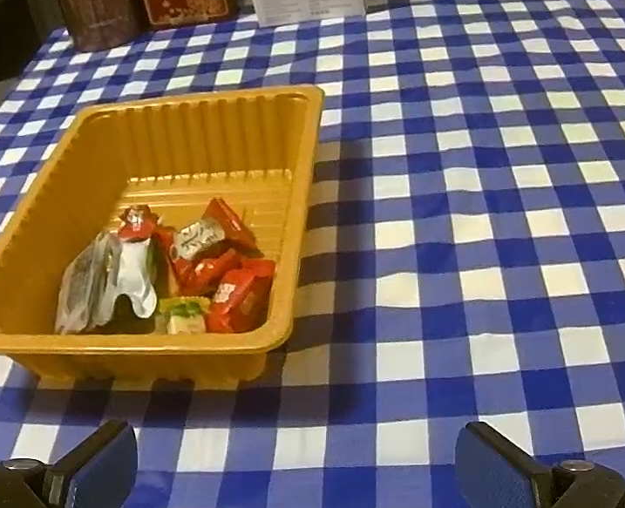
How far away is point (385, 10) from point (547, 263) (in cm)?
45.6

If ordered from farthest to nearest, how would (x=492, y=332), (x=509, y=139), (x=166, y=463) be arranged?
(x=509, y=139) > (x=492, y=332) > (x=166, y=463)

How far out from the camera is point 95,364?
1.240ft

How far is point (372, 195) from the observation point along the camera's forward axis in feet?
1.62

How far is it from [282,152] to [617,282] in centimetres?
28.4

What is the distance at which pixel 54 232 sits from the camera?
46.0cm

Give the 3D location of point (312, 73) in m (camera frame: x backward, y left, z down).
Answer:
(-0.658, -0.001, -0.186)

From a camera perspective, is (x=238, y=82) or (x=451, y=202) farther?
(x=238, y=82)

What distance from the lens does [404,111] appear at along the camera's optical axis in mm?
577

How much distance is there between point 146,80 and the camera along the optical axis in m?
0.71

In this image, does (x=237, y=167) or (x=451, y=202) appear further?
(x=237, y=167)

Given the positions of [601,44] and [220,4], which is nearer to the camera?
[601,44]

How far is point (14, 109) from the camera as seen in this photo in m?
0.72

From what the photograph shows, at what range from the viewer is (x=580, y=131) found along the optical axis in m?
0.52

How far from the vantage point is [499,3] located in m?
0.73

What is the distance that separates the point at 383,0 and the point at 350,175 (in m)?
0.36

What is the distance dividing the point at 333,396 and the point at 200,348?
8.6cm

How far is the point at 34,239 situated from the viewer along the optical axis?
43.9 cm

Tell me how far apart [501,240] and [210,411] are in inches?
8.83

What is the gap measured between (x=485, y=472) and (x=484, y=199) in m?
0.38

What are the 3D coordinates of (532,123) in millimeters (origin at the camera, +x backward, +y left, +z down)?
(-537, -190, -114)

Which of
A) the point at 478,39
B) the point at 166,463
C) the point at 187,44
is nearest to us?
the point at 166,463

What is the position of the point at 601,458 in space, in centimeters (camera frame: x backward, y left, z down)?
(-30.4, -15.1, 10.5)
